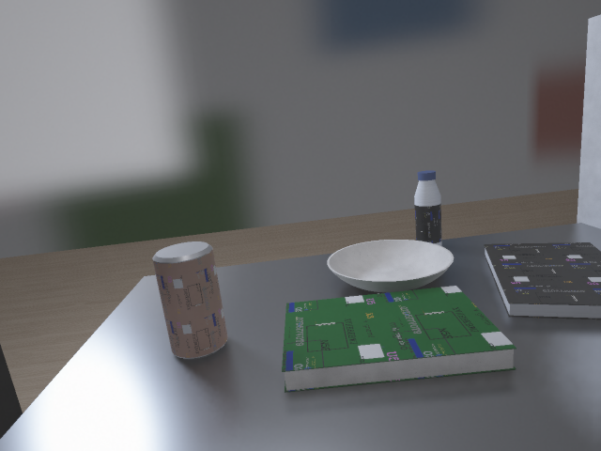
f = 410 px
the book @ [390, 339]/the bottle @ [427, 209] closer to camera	the book
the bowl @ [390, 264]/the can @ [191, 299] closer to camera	the can
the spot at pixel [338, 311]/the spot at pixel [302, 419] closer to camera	the spot at pixel [302, 419]
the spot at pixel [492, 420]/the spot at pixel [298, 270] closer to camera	the spot at pixel [492, 420]
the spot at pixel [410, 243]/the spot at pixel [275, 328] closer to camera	the spot at pixel [275, 328]
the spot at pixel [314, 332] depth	44.5 centimeters
